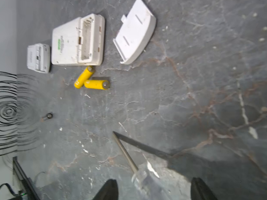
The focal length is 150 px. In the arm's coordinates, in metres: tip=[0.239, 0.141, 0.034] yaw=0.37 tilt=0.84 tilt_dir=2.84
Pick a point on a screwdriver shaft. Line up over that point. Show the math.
Screwdriver shaft: at (124, 151)
Going straight down, the gripper lands at: (174, 171)
Offset right in the picture ~ -0.062 m
Offset up in the picture ~ 0.003 m
Picture right, in the arm's axes = (cos(yaw), sin(yaw)) = (cos(0.37), sin(0.37)) = (0.932, 0.362)
Picture up, in the arm's axes = (-sin(yaw), cos(yaw)) = (-0.362, 0.932)
Move = offset right * picture right + offset up * picture up = -0.062 * (0.932, 0.362) + 0.003 * (-0.362, 0.932) = (-0.059, -0.020) m
Target = tip + move = (0.239, 0.141) + (-0.059, -0.020) = (0.180, 0.121) m
Length of the move = sqrt((-0.059)**2 + (-0.020)**2) = 0.062 m
Already lined up (within 0.02 m)? 0.062 >= 0.02, so no
